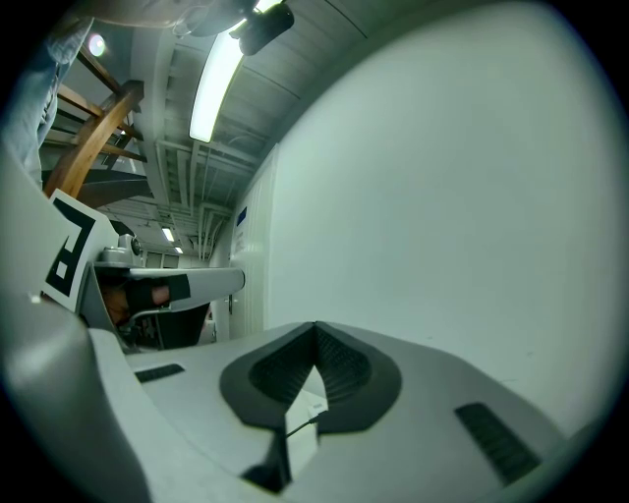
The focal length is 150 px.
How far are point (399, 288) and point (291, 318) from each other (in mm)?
371

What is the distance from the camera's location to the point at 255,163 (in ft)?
3.749

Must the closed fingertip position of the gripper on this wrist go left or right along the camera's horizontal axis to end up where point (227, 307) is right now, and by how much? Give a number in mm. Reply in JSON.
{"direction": "left", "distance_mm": 766}

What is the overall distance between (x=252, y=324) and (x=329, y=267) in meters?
0.601

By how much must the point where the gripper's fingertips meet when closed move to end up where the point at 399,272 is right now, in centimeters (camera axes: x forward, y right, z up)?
(15.6, 16.9, 0.9)

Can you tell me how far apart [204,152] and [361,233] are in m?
1.441

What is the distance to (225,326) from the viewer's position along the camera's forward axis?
1168mm

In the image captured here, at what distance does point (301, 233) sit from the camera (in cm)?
51.1

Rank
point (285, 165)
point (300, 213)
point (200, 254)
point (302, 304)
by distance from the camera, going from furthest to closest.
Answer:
1. point (200, 254)
2. point (285, 165)
3. point (300, 213)
4. point (302, 304)

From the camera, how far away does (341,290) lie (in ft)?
1.171

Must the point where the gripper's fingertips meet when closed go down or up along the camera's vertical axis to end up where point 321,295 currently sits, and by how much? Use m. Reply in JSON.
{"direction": "down", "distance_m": 0.073}

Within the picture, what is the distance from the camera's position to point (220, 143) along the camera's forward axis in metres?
0.912

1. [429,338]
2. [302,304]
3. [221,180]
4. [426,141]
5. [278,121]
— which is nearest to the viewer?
[429,338]

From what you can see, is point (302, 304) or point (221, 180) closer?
point (302, 304)

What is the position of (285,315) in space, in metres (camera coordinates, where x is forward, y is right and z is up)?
(0.508, -0.110, -0.240)

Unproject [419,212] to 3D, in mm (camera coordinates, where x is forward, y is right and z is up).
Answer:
(247, 198, 71)

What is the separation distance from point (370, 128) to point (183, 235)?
3.289 m

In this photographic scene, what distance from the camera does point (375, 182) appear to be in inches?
12.72

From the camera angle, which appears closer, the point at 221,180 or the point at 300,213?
the point at 300,213

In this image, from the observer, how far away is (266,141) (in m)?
1.103

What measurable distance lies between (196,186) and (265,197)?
48.24 inches

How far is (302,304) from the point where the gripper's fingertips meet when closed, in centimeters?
36.9

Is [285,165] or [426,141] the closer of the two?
[426,141]

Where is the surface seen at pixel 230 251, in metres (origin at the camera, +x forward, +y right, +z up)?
(1.291, -0.806, -0.020)

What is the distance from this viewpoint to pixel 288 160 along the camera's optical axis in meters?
0.686

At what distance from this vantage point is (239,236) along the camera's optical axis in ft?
3.642

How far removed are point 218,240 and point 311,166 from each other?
2282 millimetres
